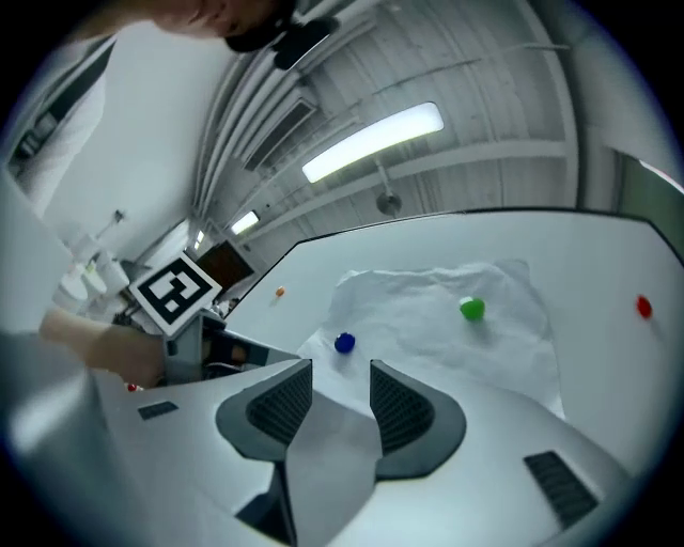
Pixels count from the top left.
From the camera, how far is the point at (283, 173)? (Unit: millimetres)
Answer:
1717 millimetres.
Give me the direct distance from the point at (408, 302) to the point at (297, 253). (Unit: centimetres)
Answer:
51.7 centimetres.
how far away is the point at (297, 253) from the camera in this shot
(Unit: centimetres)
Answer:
63.9 centimetres.
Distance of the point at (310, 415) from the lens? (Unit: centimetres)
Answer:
15.2 centimetres.
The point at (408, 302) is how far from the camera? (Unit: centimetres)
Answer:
21.9 centimetres.
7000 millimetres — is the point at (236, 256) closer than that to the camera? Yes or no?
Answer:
Yes.
